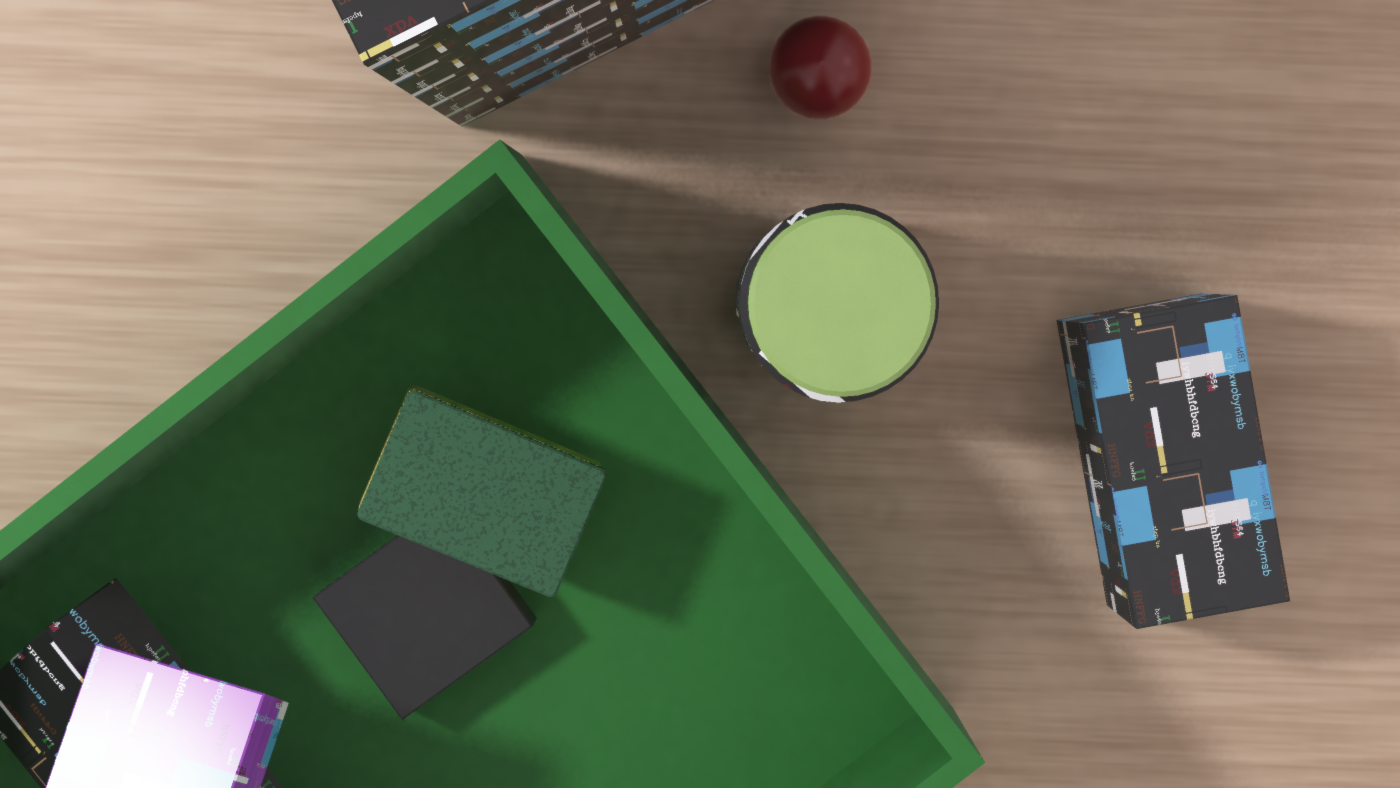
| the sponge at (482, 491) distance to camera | 99.9 cm |
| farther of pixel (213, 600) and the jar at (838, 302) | pixel (213, 600) |
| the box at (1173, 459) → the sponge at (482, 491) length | 27.6 cm |
